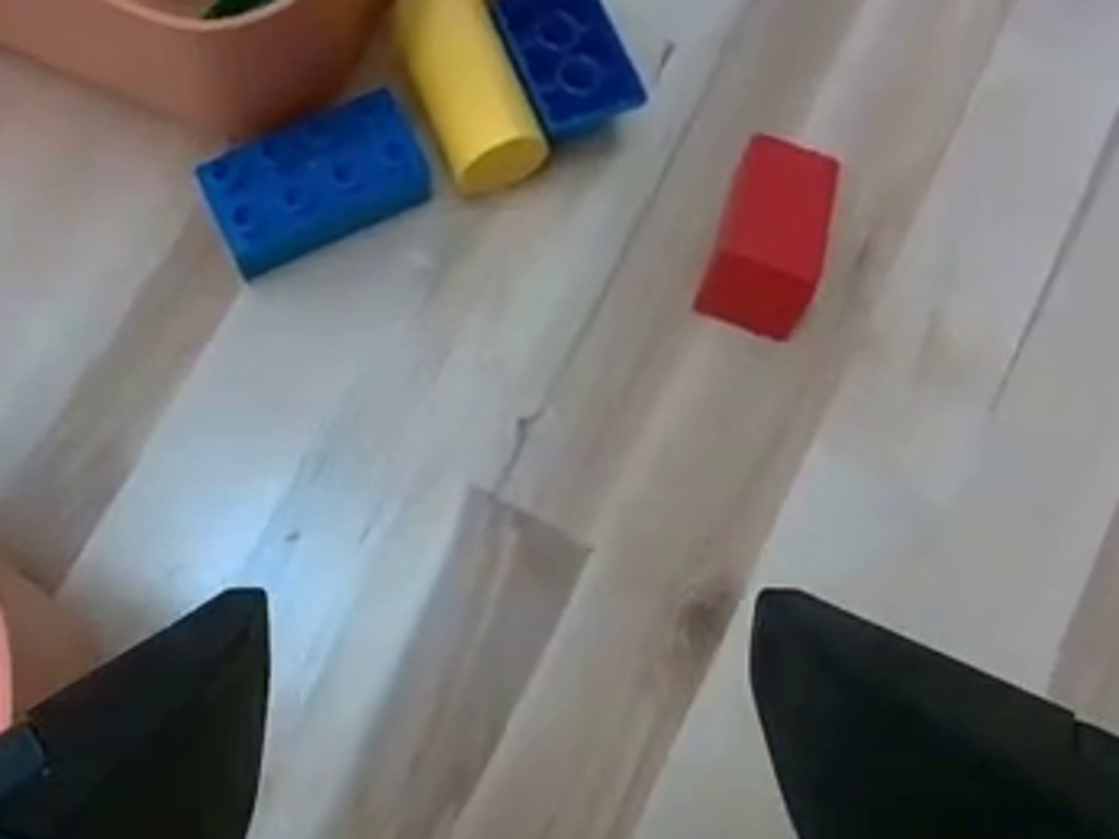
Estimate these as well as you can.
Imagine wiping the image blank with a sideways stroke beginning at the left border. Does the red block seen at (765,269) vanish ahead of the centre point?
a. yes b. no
b. no
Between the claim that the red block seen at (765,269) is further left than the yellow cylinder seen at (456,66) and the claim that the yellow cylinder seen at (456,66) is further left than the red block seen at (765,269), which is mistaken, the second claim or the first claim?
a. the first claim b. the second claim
a. the first claim
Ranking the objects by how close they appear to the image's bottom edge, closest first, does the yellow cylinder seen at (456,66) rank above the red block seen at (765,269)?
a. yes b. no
b. no
